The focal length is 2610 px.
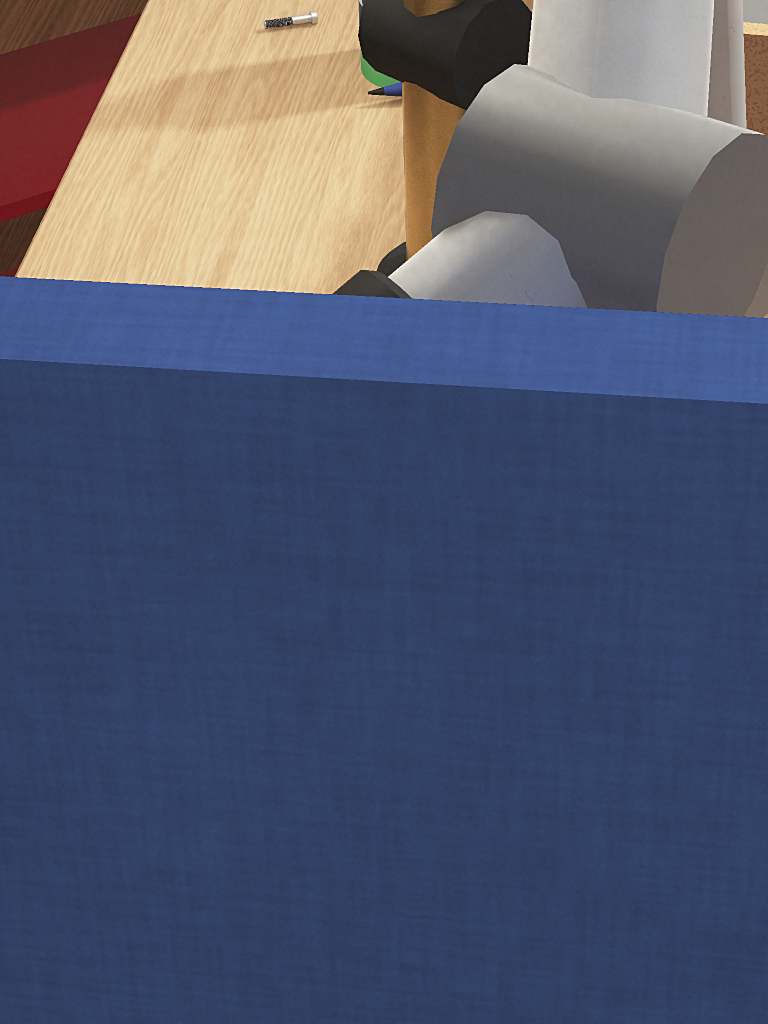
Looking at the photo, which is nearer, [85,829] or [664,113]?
[85,829]

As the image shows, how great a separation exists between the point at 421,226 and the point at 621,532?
0.83m

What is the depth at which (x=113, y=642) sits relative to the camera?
0.37m

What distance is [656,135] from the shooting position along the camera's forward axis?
0.80 metres

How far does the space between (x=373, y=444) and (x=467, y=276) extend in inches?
18.45

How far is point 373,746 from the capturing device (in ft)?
1.23

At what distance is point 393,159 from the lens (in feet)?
4.42

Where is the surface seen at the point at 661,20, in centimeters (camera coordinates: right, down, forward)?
(8.9, -15.7, 83.4)

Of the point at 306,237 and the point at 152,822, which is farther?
the point at 306,237

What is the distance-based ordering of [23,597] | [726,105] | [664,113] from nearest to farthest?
1. [23,597]
2. [664,113]
3. [726,105]

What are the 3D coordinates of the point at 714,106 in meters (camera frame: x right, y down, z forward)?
(0.129, -0.159, 1.021)

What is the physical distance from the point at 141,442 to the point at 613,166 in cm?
47.1

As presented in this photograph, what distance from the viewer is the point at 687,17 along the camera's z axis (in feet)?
2.76

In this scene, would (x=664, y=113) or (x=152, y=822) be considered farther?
(x=664, y=113)

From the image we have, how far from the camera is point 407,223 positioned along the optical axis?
3.860 ft

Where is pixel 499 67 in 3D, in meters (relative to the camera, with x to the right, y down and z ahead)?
(0.049, -0.190, 1.115)

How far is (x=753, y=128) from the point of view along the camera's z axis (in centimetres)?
121.4

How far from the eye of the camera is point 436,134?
113.3 centimetres

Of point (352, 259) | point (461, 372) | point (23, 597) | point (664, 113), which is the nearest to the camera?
point (461, 372)

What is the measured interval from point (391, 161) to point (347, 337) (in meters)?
1.01

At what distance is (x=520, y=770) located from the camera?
0.37 m

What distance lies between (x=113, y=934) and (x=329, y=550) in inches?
3.46

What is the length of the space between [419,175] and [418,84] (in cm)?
4.6
